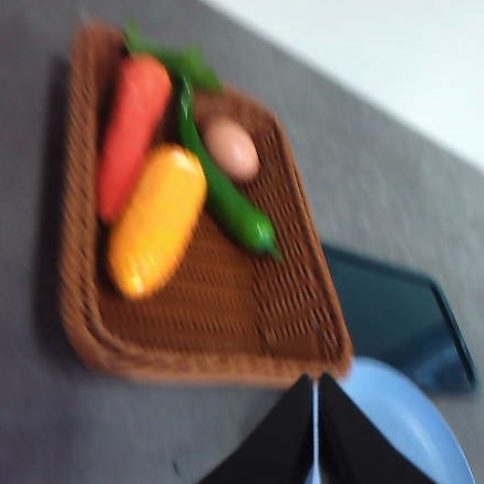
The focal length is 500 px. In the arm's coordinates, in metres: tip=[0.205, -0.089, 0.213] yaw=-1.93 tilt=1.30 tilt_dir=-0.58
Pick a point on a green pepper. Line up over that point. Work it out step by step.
Green pepper: at (226, 198)
Going straight down, the gripper lands: below the image
Error right in the image ≈ 0.017 m
Error up in the image ≈ 0.280 m
Image right, in the arm's axes = (cos(yaw), sin(yaw)) = (cos(-1.93), sin(-1.93)) = (-0.352, -0.936)
Image up, in the arm's axes = (-sin(yaw), cos(yaw)) = (0.936, -0.352)
Move = error right · image right + error up · image up = 0.017 · (-0.352, -0.936) + 0.280 · (0.936, -0.352) = (0.256, -0.114) m
Goal = tip + move = (0.205, -0.089) + (0.256, -0.114) = (0.461, -0.203) m
Distance to move = √(0.256² + (-0.114)²) = 0.280 m
Lined up to begin with (within 0.02 m)? 0.280 ≥ 0.02, so no
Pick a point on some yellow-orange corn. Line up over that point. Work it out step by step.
Yellow-orange corn: at (156, 222)
Going straight down, the gripper lands: below the image
Error right in the image ≈ -0.029 m
Error up in the image ≈ 0.189 m
Image right, in the arm's axes = (cos(yaw), sin(yaw)) = (cos(-1.93), sin(-1.93)) = (-0.352, -0.936)
Image up, in the arm's axes = (-sin(yaw), cos(yaw)) = (0.936, -0.352)
Move = error right · image right + error up · image up = -0.029 · (-0.352, -0.936) + 0.189 · (0.936, -0.352) = (0.187, -0.039) m
Goal = tip + move = (0.205, -0.089) + (0.187, -0.039) = (0.392, -0.128) m
Distance to move = √(0.187² + (-0.039)²) = 0.191 m
Lined up to begin with (within 0.02 m)? 0.191 ≥ 0.02, so no
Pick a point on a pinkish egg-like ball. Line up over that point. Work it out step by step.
Pinkish egg-like ball: at (233, 148)
Going straight down, the gripper lands: below the image
Error right in the image ≈ 0.008 m
Error up in the image ≈ 0.335 m
Image right, in the arm's axes = (cos(yaw), sin(yaw)) = (cos(-1.93), sin(-1.93)) = (-0.352, -0.936)
Image up, in the arm's axes = (-sin(yaw), cos(yaw)) = (0.936, -0.352)
Move = error right · image right + error up · image up = 0.008 · (-0.352, -0.936) + 0.335 · (0.936, -0.352) = (0.311, -0.125) m
Goal = tip + move = (0.205, -0.089) + (0.311, -0.125) = (0.516, -0.214) m
Distance to move = √(0.311² + (-0.125)²) = 0.335 m
Lined up to begin with (within 0.02 m)? 0.335 ≥ 0.02, so no
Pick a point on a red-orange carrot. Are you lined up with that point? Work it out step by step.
Red-orange carrot: at (132, 115)
Going straight down, the gripper lands: below the image
Error right in the image ≈ -0.075 m
Error up in the image ≈ 0.275 m
Image right, in the arm's axes = (cos(yaw), sin(yaw)) = (cos(-1.93), sin(-1.93)) = (-0.352, -0.936)
Image up, in the arm's axes = (-sin(yaw), cos(yaw)) = (0.936, -0.352)
Move = error right · image right + error up · image up = -0.075 · (-0.352, -0.936) + 0.275 · (0.936, -0.352) = (0.284, -0.027) m
Goal = tip + move = (0.205, -0.089) + (0.284, -0.027) = (0.489, -0.116) m
Distance to move = √(0.284² + (-0.027)²) = 0.285 m
Lined up (within 0.02 m)? 0.285 ≥ 0.02, so no
